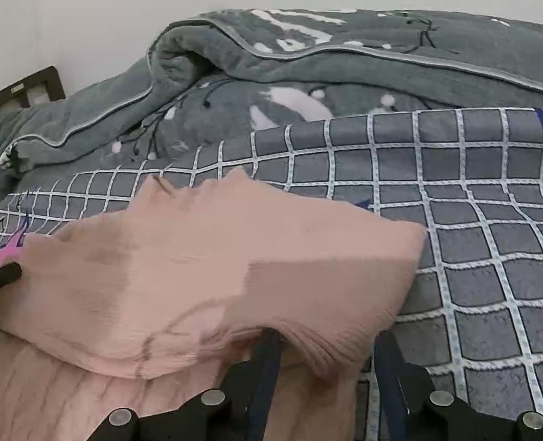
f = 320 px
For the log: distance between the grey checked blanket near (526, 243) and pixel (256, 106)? 30.1 cm
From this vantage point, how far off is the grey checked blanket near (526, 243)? 17.1 cm
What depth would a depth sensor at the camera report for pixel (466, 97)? 25.2 cm
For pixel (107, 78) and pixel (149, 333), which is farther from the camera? pixel (107, 78)
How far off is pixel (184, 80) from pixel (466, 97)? 34.5 cm
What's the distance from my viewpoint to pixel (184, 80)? 39.5 cm
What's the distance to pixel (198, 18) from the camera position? 35.9 cm
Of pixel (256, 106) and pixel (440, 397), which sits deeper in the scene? pixel (256, 106)
